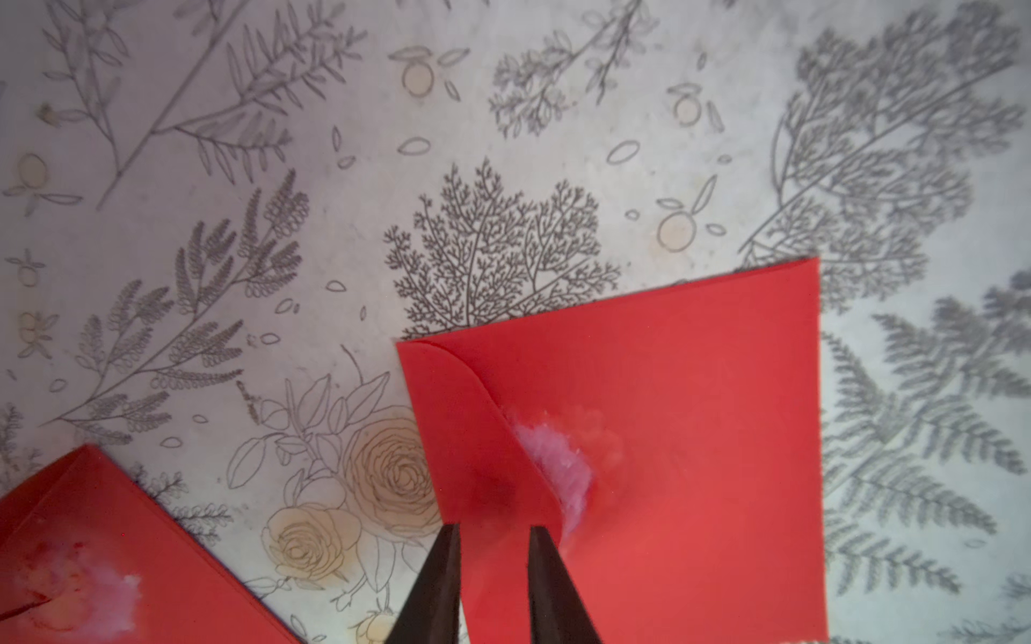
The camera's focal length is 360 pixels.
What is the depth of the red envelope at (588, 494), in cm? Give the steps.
Real size ≈ 10.7 cm
Endpoints: (448, 522), (819, 449)
Apparent size = √((819 - 448)² + (522 - 449)²) = 378 px
Depth = focal length × real size / apparent size = 360 × 10.7 / 378 = 10.2 cm
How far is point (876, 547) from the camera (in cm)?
10.4
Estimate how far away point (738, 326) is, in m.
0.093
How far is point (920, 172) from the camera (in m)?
0.084
